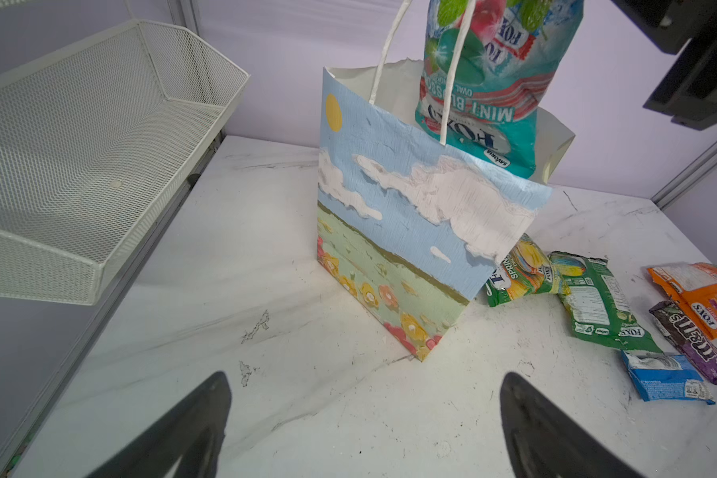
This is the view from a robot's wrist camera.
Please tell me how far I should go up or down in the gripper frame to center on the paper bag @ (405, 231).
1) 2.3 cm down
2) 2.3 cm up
1)

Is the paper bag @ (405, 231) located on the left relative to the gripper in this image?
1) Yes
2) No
2)

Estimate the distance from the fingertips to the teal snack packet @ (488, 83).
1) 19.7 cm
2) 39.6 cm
1)

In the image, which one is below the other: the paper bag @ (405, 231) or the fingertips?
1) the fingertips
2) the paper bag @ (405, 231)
1)

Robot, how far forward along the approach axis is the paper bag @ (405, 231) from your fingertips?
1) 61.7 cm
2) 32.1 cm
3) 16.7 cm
3)

